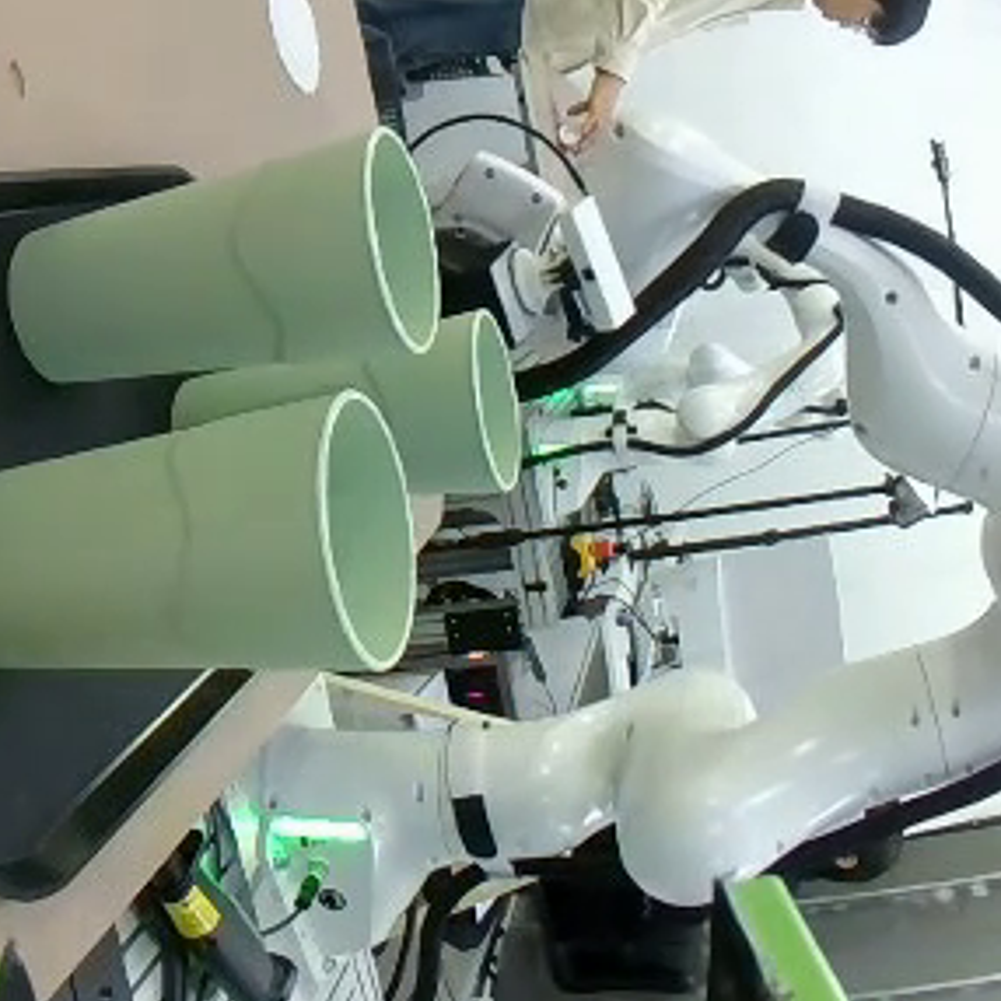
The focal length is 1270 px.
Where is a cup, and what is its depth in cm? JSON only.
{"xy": [299, 260], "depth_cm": 42.2}
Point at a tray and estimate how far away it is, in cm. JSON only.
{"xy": [29, 761], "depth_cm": 46.0}
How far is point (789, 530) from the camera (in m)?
2.507
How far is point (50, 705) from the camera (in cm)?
47.7
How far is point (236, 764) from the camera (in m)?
0.622
